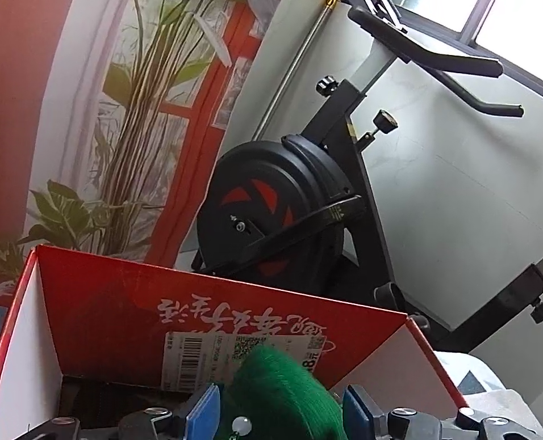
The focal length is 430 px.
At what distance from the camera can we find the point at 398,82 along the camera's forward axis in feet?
3.801

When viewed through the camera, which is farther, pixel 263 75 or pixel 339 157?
pixel 263 75

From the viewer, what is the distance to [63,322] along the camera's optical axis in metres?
0.270

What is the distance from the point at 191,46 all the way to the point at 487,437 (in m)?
0.705

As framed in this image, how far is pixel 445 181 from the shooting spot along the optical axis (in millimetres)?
1099

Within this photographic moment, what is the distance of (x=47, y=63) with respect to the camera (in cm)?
50.9

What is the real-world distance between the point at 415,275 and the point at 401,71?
1.959ft

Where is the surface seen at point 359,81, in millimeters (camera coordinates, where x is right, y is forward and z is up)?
(201, 941, 329)

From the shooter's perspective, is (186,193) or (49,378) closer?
(49,378)

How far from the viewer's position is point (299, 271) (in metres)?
1.068

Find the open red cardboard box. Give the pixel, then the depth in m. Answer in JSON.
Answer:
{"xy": [107, 318], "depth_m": 0.277}

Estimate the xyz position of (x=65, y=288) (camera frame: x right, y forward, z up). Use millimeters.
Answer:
(-139, 259, -42)

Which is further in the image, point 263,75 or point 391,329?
point 263,75

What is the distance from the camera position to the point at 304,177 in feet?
3.379

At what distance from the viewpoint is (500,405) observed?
0.507m

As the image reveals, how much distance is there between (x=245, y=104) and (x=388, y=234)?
589mm

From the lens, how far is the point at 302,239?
40.39 inches

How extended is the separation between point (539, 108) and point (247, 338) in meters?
1.014

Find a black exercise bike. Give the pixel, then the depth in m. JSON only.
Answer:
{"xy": [345, 194], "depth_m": 0.977}

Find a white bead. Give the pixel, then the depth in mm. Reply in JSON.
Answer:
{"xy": [244, 424], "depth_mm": 149}
